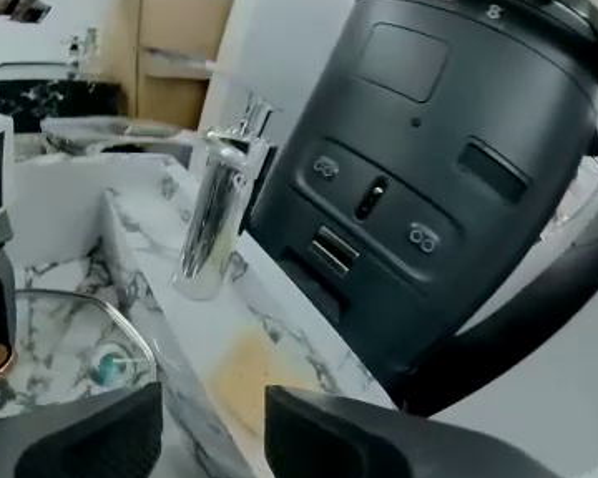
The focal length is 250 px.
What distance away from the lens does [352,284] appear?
0.54 m

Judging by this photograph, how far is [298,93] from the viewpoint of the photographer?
77.9cm

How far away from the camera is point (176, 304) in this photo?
197 mm

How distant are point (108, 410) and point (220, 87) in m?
0.74

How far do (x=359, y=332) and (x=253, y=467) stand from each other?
448 mm

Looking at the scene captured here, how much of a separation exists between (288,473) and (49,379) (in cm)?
28.3

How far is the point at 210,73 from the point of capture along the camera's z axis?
2.041ft

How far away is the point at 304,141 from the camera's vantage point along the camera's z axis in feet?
1.91

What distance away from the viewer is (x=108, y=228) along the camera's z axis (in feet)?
0.90

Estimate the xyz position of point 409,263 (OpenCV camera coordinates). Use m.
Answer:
(0.206, 0.041, 0.479)

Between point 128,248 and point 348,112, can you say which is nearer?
point 128,248

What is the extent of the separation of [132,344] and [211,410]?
0.18 metres

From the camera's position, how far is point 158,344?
0.20 metres

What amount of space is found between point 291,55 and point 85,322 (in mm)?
821

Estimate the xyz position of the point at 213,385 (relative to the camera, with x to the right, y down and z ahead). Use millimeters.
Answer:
(-57, 109, 159)

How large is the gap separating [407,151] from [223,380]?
463 millimetres

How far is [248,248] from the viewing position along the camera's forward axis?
250mm

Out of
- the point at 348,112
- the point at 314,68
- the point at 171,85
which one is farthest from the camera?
the point at 314,68

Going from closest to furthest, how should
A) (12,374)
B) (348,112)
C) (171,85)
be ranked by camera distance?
(12,374)
(348,112)
(171,85)

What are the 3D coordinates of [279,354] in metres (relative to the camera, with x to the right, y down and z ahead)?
(-0.013, 0.103, 0.213)

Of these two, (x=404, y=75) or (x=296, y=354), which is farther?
(x=404, y=75)

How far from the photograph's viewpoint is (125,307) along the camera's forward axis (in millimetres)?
270

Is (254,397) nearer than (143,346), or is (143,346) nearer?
(254,397)
